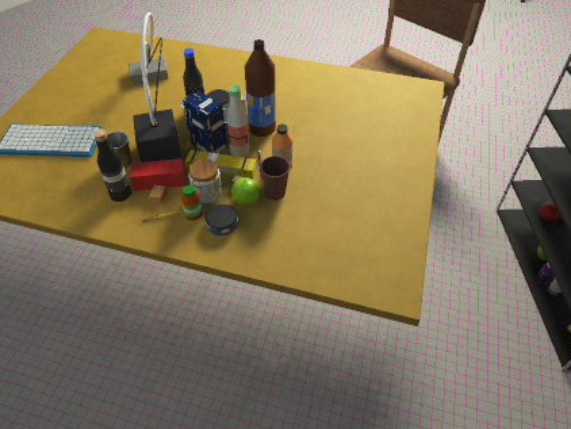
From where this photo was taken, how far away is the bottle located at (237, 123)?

1.42 meters

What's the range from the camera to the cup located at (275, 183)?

1.35 meters

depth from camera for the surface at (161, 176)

1.40 meters

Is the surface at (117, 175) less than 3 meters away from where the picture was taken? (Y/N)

Y

